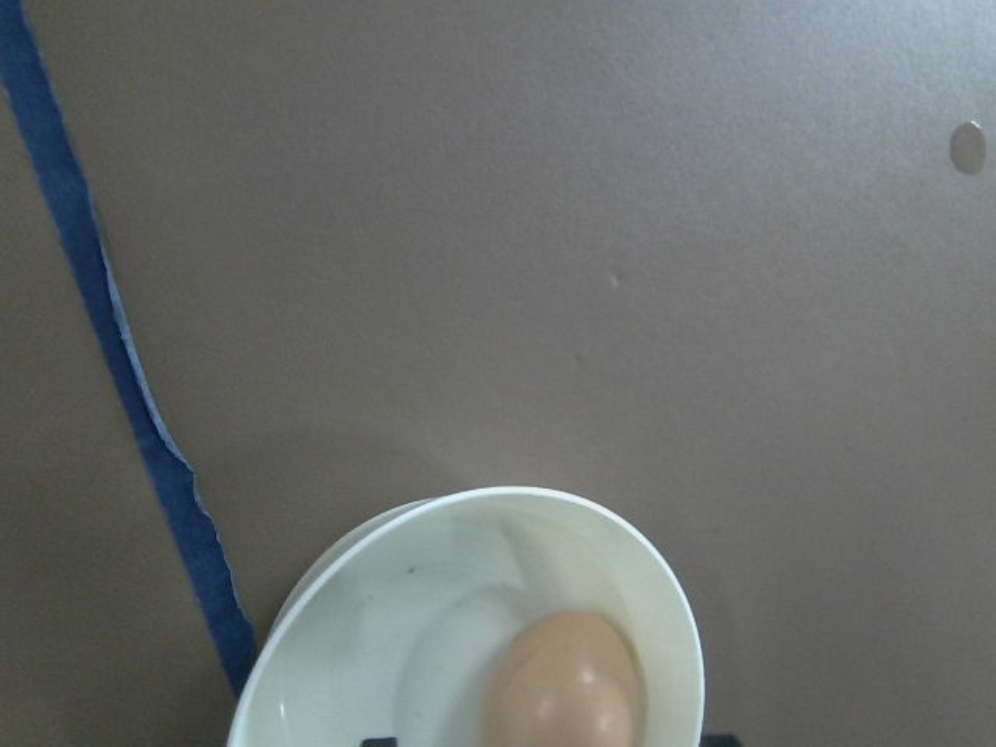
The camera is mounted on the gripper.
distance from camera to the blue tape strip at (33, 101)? 6.6 in.
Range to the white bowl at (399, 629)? Its depth is about 8.1 in.
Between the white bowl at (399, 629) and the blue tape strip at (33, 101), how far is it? ~6.4 in
